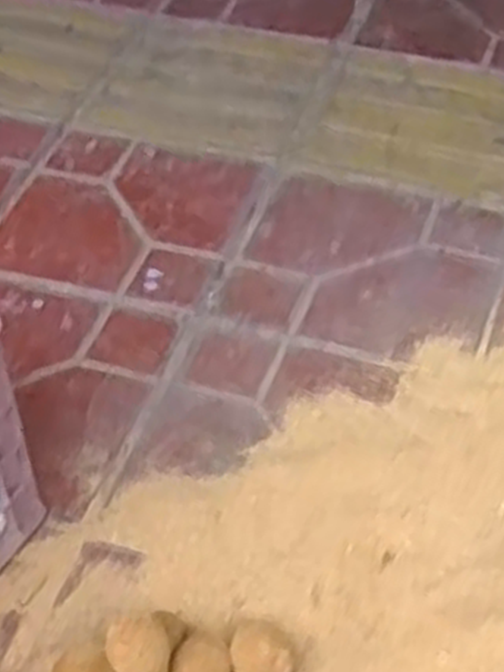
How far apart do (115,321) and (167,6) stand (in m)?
0.683

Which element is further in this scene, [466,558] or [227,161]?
[227,161]

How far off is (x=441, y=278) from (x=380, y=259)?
2.89 inches

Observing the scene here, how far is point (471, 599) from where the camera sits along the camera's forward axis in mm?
897

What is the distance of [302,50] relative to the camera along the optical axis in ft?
5.047

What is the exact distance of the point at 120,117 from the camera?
1.421m

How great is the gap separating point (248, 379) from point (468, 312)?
0.849 ft

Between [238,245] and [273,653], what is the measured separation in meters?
0.554

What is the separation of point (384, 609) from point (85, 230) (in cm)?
60.0

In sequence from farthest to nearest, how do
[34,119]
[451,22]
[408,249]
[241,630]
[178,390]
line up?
[451,22]
[34,119]
[408,249]
[178,390]
[241,630]

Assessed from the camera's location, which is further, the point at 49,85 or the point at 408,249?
the point at 49,85

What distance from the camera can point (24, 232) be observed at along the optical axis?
49.36 inches

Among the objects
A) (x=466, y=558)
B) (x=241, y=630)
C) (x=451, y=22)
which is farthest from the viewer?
(x=451, y=22)

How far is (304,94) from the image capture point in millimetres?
1455

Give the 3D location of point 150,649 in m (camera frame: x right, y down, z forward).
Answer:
(-0.078, 0.241, 0.787)

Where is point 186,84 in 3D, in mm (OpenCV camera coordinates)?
(-89, -337, 1466)

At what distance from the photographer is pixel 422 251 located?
1.240m

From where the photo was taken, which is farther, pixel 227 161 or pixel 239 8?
pixel 239 8

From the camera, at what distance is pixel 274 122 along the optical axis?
4.606 feet

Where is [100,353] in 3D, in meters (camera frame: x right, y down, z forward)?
(-0.161, 0.019, 1.115)

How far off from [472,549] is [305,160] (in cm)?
59.3

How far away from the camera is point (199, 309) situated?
1.173 m

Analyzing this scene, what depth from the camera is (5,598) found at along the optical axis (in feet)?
2.985
